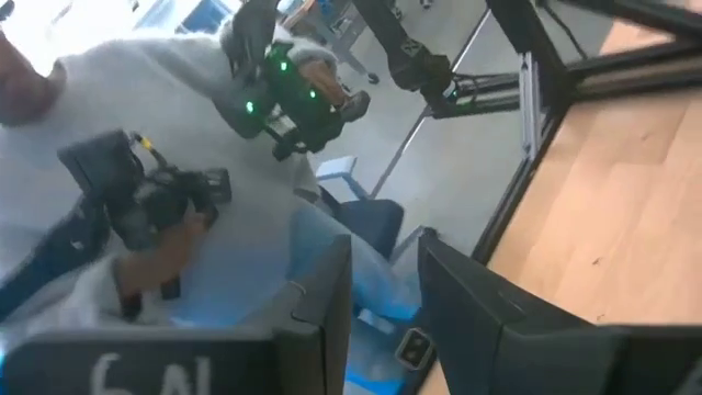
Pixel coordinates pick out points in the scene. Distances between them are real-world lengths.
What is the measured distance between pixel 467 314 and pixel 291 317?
0.037 metres

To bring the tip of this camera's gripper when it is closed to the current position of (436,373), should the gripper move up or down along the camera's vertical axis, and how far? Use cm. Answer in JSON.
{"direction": "down", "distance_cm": 19.5}

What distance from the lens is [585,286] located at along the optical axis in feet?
1.210

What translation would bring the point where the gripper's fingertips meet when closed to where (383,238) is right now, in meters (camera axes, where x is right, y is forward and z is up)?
(0.108, 1.166, -0.127)

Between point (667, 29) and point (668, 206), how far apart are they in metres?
0.180

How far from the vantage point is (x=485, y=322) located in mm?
67

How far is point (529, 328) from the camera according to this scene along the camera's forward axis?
5.9 centimetres

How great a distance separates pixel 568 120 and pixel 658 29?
0.493 ft

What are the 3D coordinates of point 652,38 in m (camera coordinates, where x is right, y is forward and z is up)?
(0.380, 0.445, 0.199)

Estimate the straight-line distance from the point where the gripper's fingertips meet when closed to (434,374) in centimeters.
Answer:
38.7

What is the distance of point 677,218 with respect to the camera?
0.341m

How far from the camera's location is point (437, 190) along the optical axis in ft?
5.776

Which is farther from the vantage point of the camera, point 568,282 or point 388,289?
point 388,289

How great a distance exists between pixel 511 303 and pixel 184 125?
511mm

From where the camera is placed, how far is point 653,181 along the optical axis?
37.4cm

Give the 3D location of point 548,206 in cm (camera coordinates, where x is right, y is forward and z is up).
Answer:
(25.1, 44.9, -1.2)

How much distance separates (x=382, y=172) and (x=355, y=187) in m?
0.749

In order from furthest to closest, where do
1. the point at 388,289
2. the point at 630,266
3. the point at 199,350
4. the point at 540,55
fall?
the point at 388,289, the point at 540,55, the point at 630,266, the point at 199,350

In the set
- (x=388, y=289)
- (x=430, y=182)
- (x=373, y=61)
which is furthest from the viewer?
(x=373, y=61)

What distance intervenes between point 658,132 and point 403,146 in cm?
180.1

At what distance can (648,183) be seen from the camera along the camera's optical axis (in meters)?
0.376

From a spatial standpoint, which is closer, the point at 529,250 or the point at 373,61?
the point at 529,250

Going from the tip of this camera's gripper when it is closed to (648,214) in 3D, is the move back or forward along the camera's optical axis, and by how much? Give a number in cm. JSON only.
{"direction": "forward", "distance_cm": 25.1}

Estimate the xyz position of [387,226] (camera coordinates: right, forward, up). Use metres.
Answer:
(0.136, 1.292, -0.104)

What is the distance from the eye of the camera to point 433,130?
2.092 metres

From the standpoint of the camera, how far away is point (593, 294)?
1.178 ft

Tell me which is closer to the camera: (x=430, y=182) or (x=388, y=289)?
(x=388, y=289)
